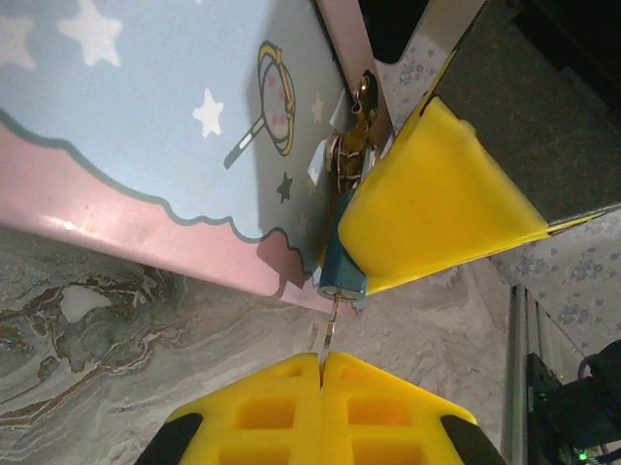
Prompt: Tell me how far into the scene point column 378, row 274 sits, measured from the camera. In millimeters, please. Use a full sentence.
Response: Point column 378, row 274 has a depth from the camera of 86 millimeters.

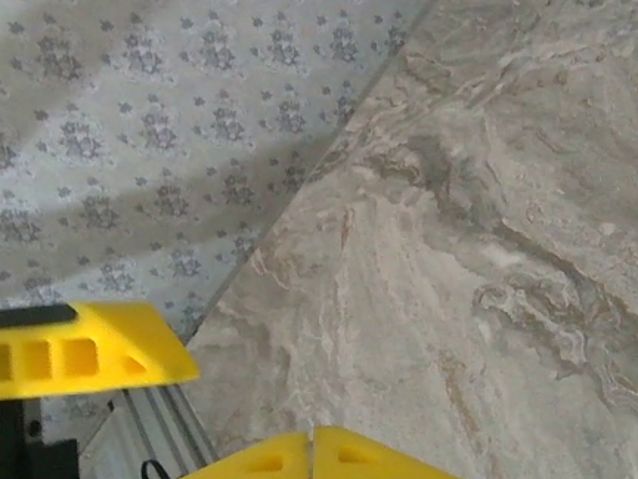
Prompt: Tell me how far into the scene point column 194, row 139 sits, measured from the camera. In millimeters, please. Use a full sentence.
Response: Point column 194, row 139 has a depth from the camera of 692 millimeters.

